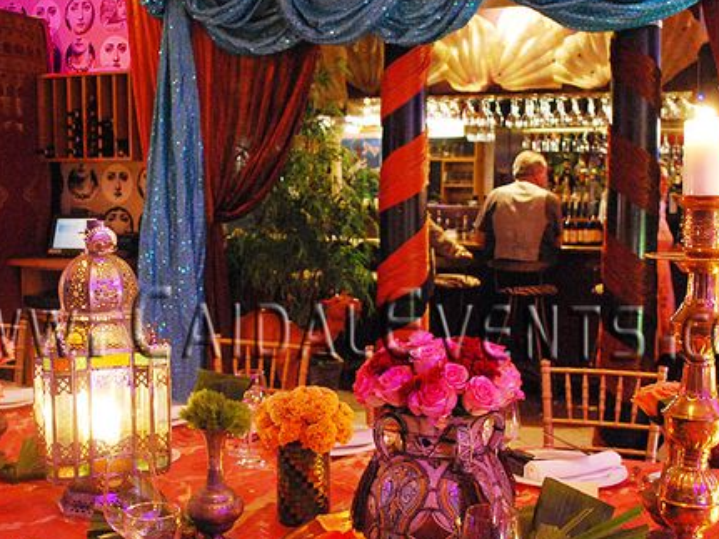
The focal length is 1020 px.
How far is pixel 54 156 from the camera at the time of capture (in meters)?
6.36

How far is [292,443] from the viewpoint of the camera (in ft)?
6.44

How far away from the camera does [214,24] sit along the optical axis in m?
5.33

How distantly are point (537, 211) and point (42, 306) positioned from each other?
319 cm

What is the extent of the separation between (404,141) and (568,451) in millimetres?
2964

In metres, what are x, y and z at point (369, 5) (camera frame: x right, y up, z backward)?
(0.05, 1.25, -4.92)

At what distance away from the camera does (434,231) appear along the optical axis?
7.16 m

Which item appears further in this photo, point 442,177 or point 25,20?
point 442,177

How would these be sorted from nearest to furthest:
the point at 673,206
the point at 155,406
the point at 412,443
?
the point at 412,443
the point at 155,406
the point at 673,206

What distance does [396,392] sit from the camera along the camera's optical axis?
5.25ft

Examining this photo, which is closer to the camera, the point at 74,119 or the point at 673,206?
the point at 74,119

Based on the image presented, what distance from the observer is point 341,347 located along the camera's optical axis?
6592mm

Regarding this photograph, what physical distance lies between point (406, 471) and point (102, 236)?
871 millimetres

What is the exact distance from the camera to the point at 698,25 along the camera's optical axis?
713cm

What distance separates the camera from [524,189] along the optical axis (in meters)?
6.81

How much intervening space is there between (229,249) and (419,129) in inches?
59.9

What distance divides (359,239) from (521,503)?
13.8 ft

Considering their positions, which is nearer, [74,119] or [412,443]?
[412,443]

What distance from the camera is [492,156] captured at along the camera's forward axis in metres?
8.87

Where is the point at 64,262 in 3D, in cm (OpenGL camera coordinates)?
(-177, 4, -622)

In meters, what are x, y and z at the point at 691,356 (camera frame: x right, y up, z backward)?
(0.53, -0.14, -1.62)

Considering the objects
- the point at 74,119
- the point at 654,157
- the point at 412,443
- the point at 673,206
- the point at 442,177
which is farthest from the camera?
the point at 442,177

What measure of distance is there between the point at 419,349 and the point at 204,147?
4.09 meters
